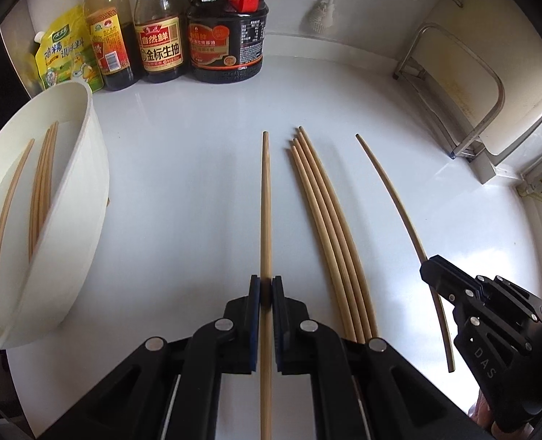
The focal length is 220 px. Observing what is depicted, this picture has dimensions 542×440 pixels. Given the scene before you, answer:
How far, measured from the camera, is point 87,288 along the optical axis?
133mm

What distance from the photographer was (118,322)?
12.9 cm

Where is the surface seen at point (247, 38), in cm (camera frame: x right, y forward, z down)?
(-2.6, 19.4, -21.1)

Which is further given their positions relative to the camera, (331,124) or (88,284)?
(331,124)

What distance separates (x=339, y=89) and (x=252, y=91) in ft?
0.428

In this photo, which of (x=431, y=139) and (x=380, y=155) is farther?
(x=431, y=139)

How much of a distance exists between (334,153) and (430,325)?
20.1cm

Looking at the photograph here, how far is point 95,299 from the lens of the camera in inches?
5.19

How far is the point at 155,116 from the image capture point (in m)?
0.213

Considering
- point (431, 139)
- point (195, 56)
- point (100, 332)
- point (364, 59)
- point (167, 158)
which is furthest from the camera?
point (364, 59)

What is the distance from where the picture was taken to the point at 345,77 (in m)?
0.295

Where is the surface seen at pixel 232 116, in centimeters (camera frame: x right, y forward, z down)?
(-4.1, 22.3, -11.4)

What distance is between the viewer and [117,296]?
0.449 ft

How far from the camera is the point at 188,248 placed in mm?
161

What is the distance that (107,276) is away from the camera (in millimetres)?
141

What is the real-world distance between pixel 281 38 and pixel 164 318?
39.9 cm

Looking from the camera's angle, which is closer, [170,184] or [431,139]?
[170,184]

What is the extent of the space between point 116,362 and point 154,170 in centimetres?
17.4

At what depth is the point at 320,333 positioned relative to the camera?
0.072 meters

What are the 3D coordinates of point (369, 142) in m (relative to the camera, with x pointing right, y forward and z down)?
(0.117, 0.235, -0.092)

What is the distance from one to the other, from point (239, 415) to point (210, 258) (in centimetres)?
12.5

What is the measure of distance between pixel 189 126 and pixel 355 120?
7.84 inches

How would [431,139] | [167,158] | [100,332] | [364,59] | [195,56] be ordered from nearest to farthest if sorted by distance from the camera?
1. [100,332]
2. [167,158]
3. [195,56]
4. [431,139]
5. [364,59]
